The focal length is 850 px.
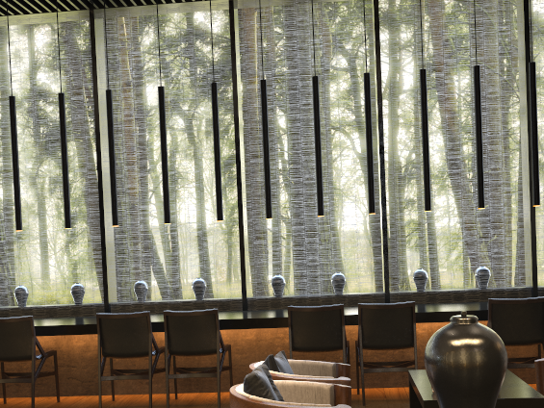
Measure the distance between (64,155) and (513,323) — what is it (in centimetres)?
430

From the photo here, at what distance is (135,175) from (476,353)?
258 inches

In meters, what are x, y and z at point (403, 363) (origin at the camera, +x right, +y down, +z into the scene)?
(1.11, 1.34, 7.10)

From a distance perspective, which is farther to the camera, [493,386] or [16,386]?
[16,386]

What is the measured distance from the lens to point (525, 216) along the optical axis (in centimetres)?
901

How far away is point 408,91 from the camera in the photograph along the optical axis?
900 cm

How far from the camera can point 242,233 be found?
9.00m

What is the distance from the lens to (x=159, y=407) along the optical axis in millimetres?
7075

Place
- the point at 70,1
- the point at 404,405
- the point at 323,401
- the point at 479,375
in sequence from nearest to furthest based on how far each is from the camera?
the point at 479,375 → the point at 323,401 → the point at 404,405 → the point at 70,1

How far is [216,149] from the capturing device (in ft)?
25.8

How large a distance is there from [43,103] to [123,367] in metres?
3.19

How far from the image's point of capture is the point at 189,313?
274 inches

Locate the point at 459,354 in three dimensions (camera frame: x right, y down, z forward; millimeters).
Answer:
(690, 554, 3105)

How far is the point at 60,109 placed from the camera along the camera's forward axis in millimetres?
8026

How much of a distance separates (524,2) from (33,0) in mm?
5020

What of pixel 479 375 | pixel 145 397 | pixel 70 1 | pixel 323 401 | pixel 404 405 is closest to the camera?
pixel 479 375

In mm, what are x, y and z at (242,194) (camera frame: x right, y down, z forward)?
(-316, -90, 9025)

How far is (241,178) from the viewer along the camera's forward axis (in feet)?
29.7

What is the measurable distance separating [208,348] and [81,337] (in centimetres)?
151

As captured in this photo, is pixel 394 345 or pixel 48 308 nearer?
pixel 394 345

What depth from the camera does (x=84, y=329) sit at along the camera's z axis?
24.7 feet

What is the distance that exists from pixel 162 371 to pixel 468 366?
4712 mm

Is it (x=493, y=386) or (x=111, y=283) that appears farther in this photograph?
(x=111, y=283)
